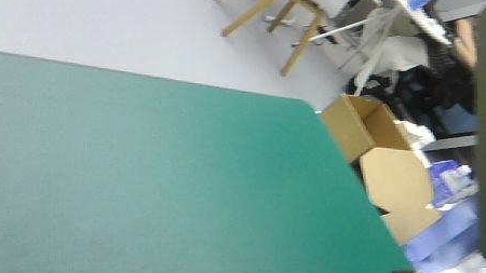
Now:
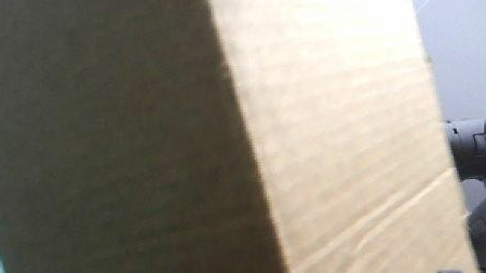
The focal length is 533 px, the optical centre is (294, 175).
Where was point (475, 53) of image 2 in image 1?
out of view
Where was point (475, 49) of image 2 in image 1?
out of view
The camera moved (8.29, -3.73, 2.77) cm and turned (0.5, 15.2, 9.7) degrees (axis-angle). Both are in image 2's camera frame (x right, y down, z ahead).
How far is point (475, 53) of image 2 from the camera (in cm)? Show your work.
Match in image 1: out of view, so can't triangulate
Estimated depth ≈ 147.6 cm
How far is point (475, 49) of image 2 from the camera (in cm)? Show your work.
Match in image 1: out of view, so can't triangulate
Estimated depth ≈ 147.7 cm
